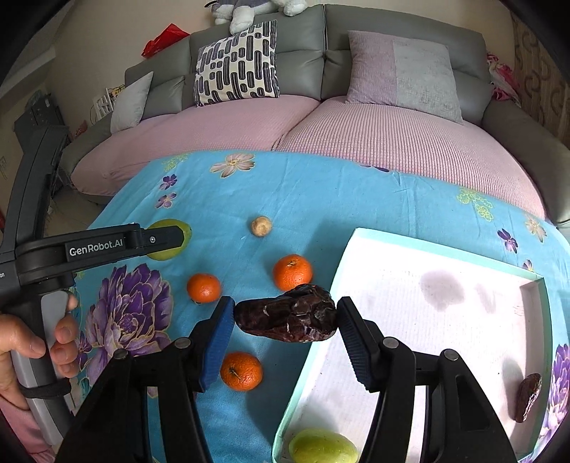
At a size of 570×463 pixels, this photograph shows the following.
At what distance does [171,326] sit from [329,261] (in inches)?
7.30

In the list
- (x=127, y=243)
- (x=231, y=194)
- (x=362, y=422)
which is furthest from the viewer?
(x=231, y=194)

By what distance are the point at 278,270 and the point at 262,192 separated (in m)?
0.153

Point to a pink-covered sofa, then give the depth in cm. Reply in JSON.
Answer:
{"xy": [321, 132], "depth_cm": 44.1}

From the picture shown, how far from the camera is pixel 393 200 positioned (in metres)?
0.274

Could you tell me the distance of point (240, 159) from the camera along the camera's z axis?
387 millimetres

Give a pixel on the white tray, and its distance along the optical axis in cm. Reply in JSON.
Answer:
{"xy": [463, 321], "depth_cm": 15.7}

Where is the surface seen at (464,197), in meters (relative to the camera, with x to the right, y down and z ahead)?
(0.297, -0.079, 0.261)

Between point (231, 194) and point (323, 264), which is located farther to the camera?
point (231, 194)

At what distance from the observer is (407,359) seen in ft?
0.200

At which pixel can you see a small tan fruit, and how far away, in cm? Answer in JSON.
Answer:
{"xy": [261, 225], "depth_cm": 25.5}

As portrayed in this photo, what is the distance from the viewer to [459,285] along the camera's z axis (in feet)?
0.594

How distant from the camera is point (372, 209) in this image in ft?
0.885

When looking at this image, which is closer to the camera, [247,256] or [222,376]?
[222,376]

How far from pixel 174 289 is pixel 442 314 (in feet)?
0.962

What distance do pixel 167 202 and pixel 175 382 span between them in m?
0.350

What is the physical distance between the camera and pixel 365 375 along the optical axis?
0.217 feet

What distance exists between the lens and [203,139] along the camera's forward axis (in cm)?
51.9

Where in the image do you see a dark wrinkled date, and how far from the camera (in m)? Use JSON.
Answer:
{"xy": [287, 317], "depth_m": 0.101}

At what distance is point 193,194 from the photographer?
34.0 cm

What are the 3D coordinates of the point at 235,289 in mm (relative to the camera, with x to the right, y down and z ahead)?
(-51, 47, 225)
